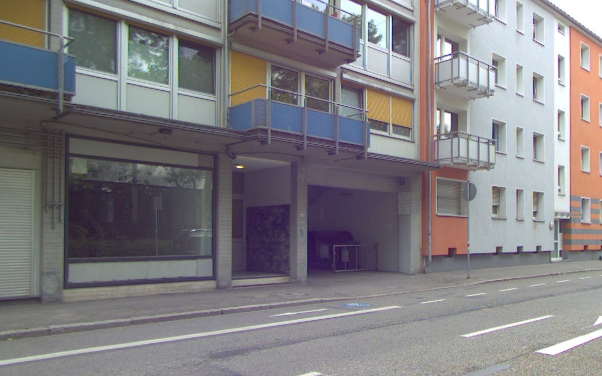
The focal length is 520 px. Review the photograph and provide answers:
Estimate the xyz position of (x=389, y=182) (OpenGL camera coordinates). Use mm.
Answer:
(3191, 172, -18592)

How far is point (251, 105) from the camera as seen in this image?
12.6 metres

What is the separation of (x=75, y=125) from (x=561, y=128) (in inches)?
961

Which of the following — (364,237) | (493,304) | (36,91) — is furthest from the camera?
(364,237)

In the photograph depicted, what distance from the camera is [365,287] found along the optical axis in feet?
45.3

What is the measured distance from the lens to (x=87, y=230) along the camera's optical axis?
2073 centimetres

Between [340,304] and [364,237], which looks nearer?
[340,304]

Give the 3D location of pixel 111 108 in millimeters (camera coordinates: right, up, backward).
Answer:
(-3780, 1509, -10693)

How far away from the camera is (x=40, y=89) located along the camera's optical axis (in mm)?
9469

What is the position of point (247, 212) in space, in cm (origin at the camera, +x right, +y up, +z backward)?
(-170, -75, -1657)

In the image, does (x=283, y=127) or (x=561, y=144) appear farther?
(x=561, y=144)

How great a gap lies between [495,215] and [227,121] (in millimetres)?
13615

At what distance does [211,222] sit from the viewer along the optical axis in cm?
1316

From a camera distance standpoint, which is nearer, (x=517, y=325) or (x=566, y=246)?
(x=517, y=325)

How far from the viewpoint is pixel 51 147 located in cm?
1074

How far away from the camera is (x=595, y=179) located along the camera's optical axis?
97.3 feet

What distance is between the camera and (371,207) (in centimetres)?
1979

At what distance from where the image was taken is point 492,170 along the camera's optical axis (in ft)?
72.0

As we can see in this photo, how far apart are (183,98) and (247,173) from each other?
13.8 ft

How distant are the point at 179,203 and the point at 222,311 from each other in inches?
197

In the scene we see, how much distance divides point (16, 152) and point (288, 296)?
20.4 ft

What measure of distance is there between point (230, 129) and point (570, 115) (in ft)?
72.9

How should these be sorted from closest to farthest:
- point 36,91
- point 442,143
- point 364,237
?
1. point 36,91
2. point 442,143
3. point 364,237
